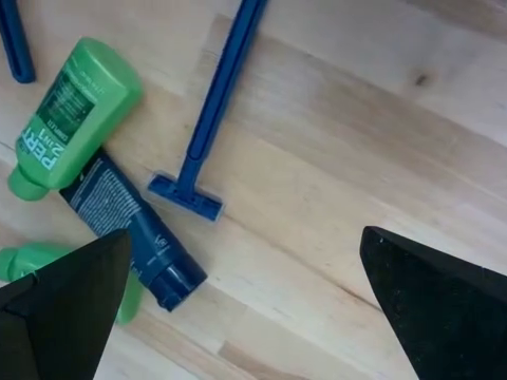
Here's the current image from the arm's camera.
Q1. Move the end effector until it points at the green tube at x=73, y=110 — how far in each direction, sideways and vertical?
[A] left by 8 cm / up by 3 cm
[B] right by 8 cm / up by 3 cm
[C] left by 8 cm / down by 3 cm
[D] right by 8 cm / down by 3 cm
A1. [A] left by 8 cm / up by 3 cm

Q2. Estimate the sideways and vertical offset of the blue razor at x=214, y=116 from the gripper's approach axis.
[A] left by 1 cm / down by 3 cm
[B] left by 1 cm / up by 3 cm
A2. [B] left by 1 cm / up by 3 cm

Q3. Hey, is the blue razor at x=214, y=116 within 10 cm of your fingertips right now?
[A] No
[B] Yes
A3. [B] Yes

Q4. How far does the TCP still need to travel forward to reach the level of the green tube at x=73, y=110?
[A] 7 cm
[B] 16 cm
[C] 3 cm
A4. [A] 7 cm

